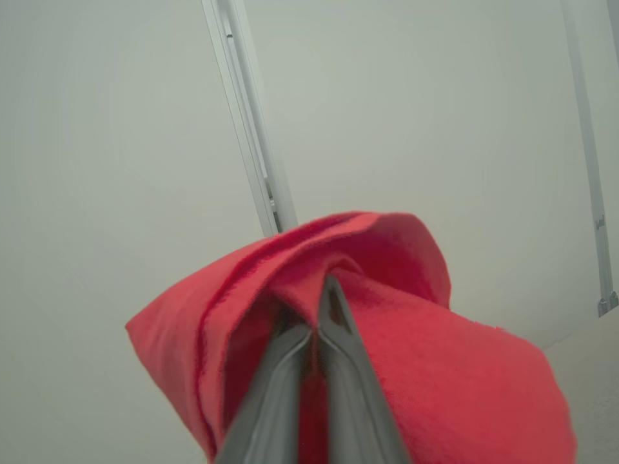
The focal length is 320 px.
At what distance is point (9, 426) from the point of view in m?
0.473

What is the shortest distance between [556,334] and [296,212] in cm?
89.8

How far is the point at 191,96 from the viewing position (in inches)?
23.24

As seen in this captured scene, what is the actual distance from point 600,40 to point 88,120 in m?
1.309

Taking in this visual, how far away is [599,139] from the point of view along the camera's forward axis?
0.953 metres

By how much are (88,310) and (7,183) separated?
0.235 meters

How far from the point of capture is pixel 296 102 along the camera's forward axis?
647mm

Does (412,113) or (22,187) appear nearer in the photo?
(22,187)

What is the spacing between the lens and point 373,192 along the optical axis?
71.2 centimetres

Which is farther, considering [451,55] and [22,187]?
[451,55]

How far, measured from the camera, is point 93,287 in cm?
53.0

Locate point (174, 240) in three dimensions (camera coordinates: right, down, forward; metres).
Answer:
(-0.248, 0.017, 0.579)

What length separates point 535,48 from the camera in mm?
865

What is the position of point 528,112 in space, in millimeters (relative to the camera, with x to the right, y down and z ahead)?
(587, -321, 859)

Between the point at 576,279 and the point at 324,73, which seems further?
the point at 576,279

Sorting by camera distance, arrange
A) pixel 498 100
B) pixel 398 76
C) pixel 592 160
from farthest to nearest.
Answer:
pixel 592 160 > pixel 498 100 > pixel 398 76

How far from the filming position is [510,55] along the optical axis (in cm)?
83.5

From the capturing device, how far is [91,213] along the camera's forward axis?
20.93 inches

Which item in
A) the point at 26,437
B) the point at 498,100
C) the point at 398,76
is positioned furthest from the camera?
the point at 498,100

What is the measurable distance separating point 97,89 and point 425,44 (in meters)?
0.680

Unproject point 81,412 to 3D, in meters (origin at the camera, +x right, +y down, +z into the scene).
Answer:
(-0.396, 0.312, 0.513)

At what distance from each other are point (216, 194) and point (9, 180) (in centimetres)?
31.9

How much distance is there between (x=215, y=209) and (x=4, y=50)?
1.308ft
